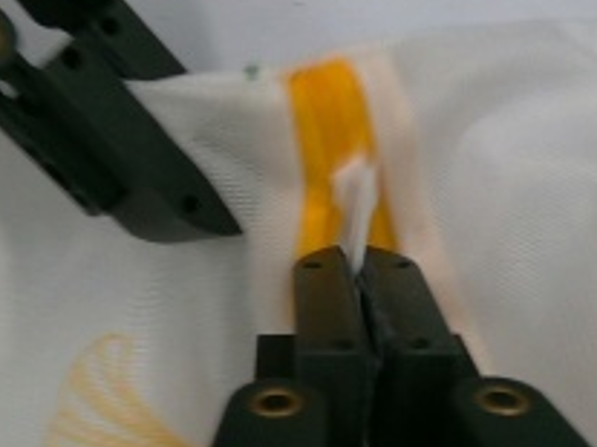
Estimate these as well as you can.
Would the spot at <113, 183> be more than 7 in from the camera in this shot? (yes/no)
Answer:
No.
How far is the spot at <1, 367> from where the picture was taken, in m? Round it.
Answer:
About 0.13 m from the camera.
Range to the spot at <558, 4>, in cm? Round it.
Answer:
Close to 19 cm.
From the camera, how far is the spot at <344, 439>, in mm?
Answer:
It's 68 mm away.
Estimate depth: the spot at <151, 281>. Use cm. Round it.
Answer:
14 cm.
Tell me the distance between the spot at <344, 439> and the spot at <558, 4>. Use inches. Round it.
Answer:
It's about 7 in.
